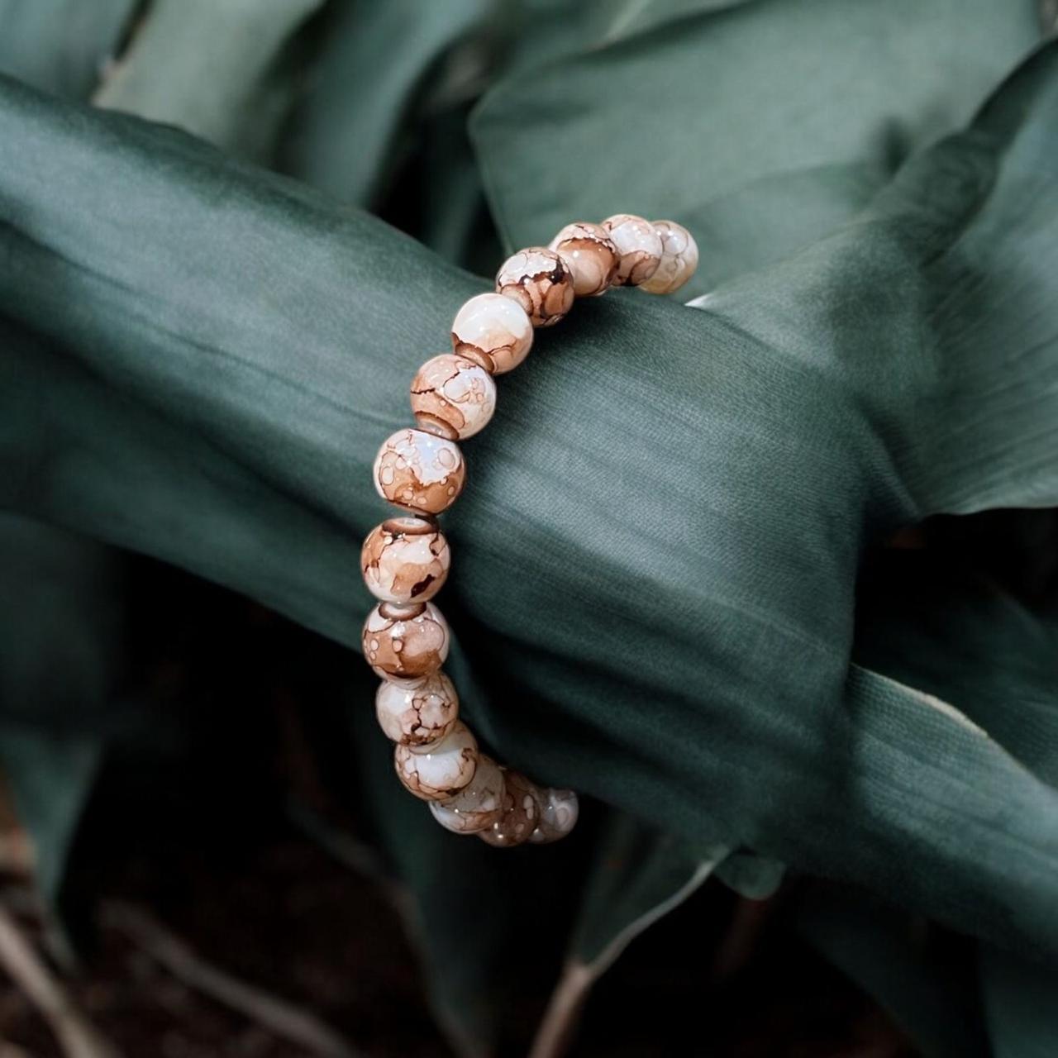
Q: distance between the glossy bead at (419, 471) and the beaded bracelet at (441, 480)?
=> Roughly 0.2 centimetres in a straight line.
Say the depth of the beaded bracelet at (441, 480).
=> The beaded bracelet at (441, 480) sits about 18.9 centimetres away.
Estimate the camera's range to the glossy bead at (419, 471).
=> Approximately 18.8 centimetres.
